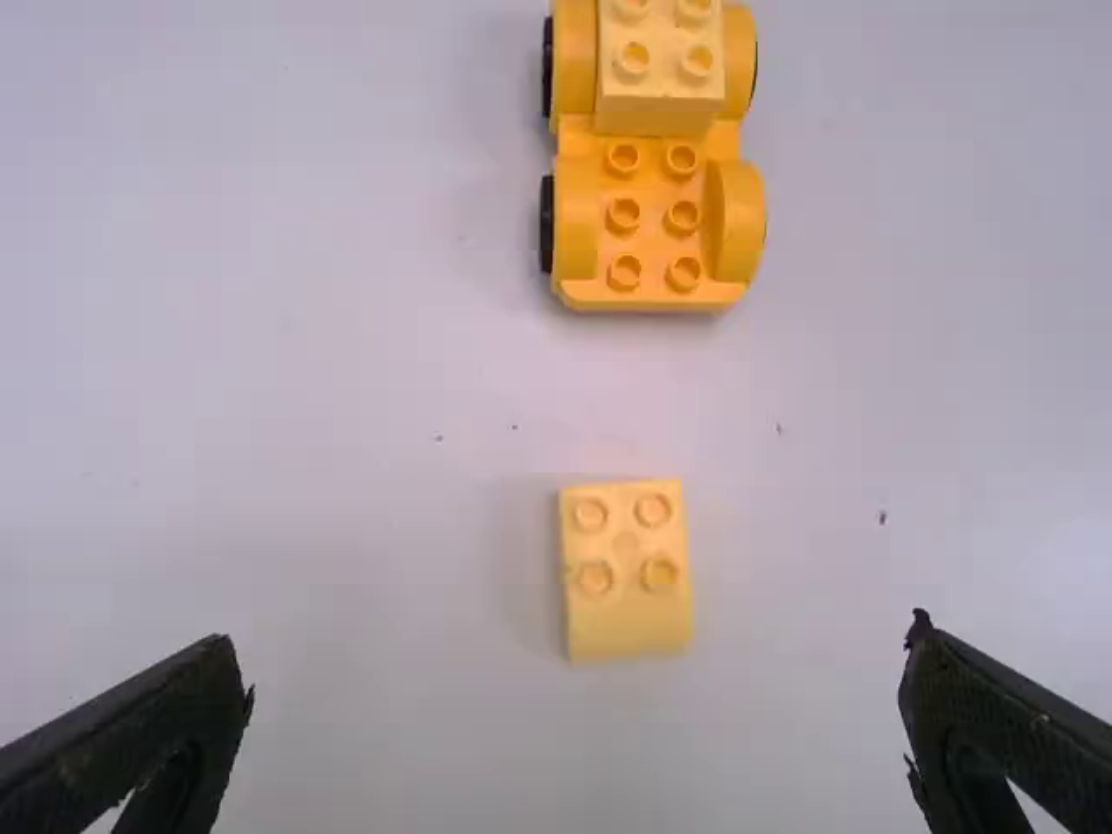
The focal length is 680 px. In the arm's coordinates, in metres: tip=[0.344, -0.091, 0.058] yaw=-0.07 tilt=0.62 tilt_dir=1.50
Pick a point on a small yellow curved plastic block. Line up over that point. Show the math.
Small yellow curved plastic block: at (626, 567)
Spot straight below the gripper: (573, 610)
Error right in the picture ≈ 0.013 m
Error up in the picture ≈ 0.011 m
Picture right, in the arm's axes = (cos(yaw), sin(yaw)) = (cos(-0.07), sin(-0.07)) = (0.998, -0.070)
Picture up, in the arm's axes = (-sin(yaw), cos(yaw)) = (0.070, 0.998)
Move = error right * picture right + error up * picture up = 0.013 * (0.998, -0.070) + 0.011 * (0.070, 0.998) = (0.014, 0.010) m
Goal = tip + move = (0.344, -0.091) + (0.014, 0.010) = (0.358, -0.081) m
Distance to move = sqrt(0.014^2 + 0.010^2) = 0.017 m
Lined up already (within 0.02 m)? 0.017 < 0.02, so yes
